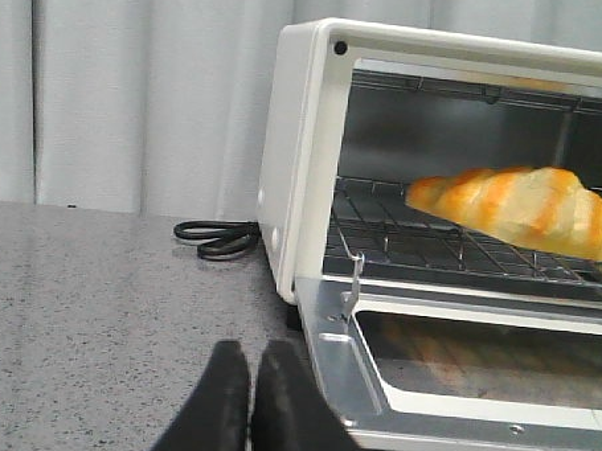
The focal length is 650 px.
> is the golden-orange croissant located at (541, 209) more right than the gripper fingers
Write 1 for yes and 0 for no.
1
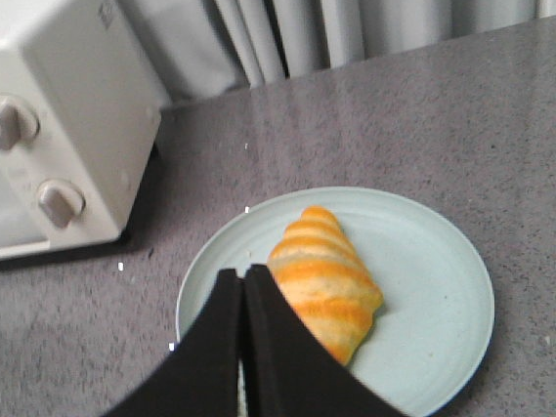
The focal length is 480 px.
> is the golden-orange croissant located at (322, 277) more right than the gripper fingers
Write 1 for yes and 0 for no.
1
